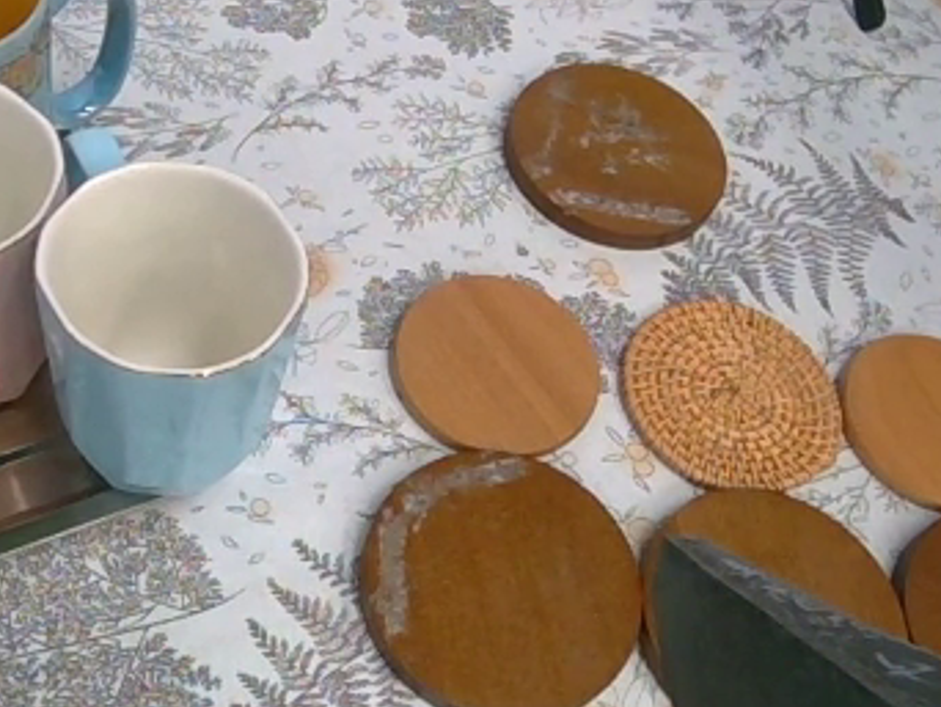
Can the hand, opened 8 cm, get around the tan coaster at 499,581? Reply YES or NO.
=> NO
Say the depth of the tan coaster at 499,581. Measure in centimetres.
=> 45.1 cm
